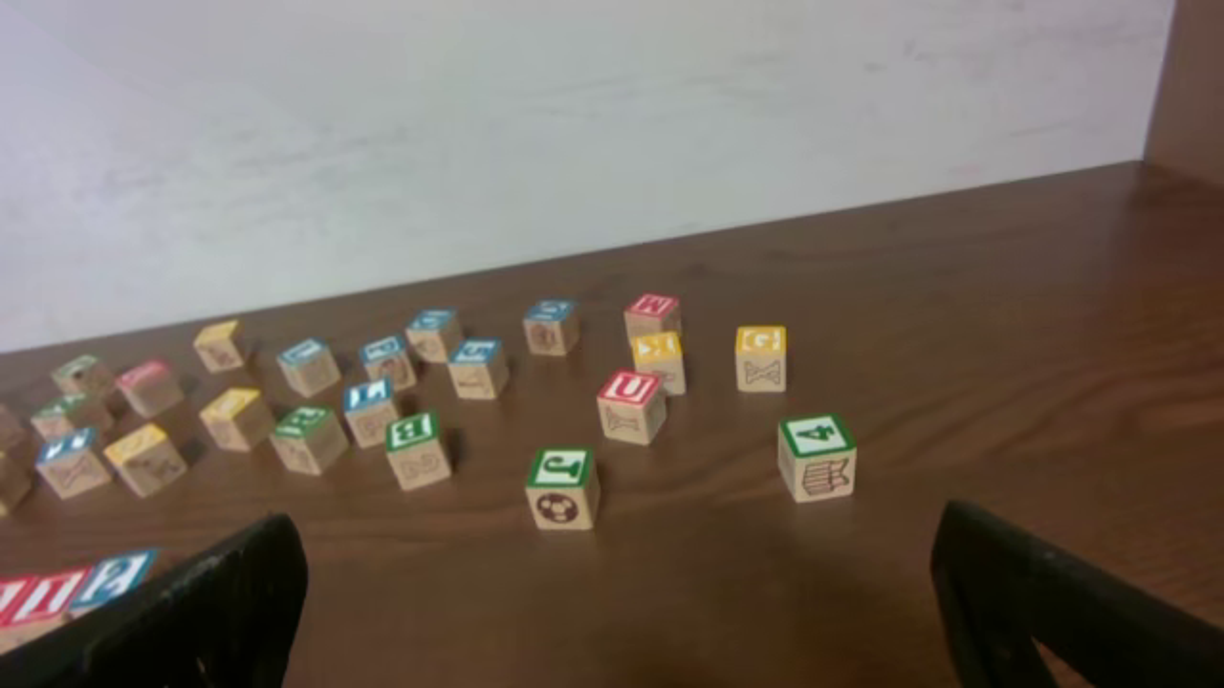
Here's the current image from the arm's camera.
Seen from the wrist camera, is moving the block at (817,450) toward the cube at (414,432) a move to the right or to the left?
Left

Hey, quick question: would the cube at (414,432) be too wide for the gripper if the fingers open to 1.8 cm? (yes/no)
Yes

